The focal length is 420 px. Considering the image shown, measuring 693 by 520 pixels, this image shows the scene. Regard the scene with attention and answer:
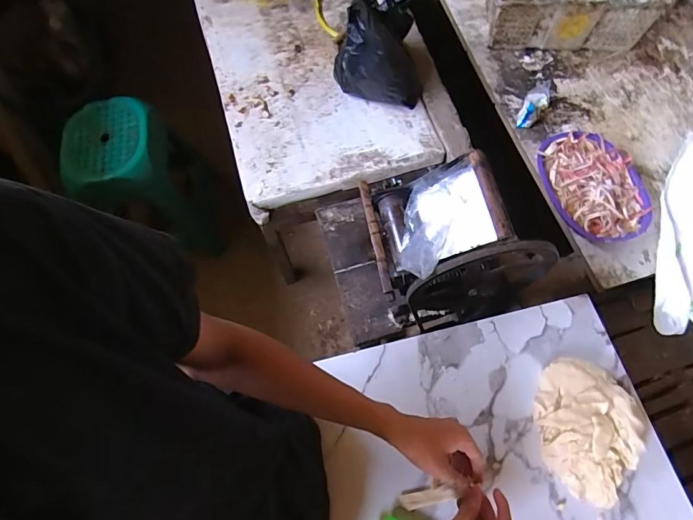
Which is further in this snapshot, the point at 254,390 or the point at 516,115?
the point at 516,115

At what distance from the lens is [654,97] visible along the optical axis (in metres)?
1.090

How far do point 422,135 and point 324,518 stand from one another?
2.940ft

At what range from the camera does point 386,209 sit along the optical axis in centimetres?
74.3

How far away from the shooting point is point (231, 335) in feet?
1.441

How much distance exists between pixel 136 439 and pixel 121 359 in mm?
49

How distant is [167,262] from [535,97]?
3.346ft

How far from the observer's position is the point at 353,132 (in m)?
1.119

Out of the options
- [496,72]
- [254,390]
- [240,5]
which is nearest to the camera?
[254,390]

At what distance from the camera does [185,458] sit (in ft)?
0.992

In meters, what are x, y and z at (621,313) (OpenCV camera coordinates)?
(0.701, 0.137, 1.008)

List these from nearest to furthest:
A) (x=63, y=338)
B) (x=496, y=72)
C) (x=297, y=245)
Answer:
(x=63, y=338), (x=496, y=72), (x=297, y=245)

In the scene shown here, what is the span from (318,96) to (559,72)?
26.79 inches

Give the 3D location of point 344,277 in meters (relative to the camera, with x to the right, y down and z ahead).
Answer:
(-0.002, 0.039, 0.943)

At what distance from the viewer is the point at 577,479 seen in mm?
558

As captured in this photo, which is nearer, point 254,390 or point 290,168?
point 254,390

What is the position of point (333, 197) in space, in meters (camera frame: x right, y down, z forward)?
(-0.031, -0.163, 1.098)

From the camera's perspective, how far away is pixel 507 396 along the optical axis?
2.018 ft

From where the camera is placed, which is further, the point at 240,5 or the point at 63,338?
the point at 240,5

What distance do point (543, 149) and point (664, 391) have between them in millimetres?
659

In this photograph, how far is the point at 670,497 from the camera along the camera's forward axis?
1.786 feet

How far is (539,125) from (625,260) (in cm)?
41.2

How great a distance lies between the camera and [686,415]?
0.938 metres
